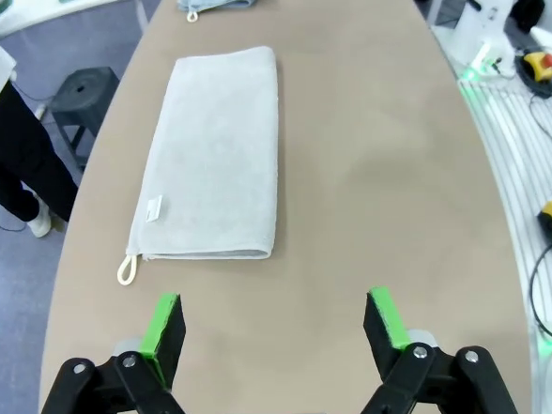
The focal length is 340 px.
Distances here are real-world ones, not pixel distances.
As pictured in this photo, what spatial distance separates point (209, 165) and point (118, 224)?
0.464 ft

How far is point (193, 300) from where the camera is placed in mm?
357

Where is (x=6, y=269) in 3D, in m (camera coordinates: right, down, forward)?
(-1.316, 0.307, 1.270)

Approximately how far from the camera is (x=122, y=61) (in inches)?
75.87

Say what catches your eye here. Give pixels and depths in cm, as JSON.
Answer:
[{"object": "cream towel", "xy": [213, 154], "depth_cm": 44.6}]

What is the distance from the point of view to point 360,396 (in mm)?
306

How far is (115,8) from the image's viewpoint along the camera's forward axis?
2.297m

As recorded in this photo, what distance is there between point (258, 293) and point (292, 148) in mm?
198

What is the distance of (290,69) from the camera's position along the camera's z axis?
1.735 ft

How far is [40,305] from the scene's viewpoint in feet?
3.935

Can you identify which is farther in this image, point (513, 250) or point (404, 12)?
point (404, 12)

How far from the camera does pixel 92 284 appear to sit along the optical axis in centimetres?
36.3

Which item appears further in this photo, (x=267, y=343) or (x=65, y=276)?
(x=65, y=276)

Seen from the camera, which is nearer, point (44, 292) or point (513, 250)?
point (513, 250)

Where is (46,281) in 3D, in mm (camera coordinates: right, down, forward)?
(-1023, 331, 1254)

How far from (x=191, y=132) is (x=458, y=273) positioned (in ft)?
1.316

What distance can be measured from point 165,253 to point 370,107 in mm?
357

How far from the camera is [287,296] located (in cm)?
35.9
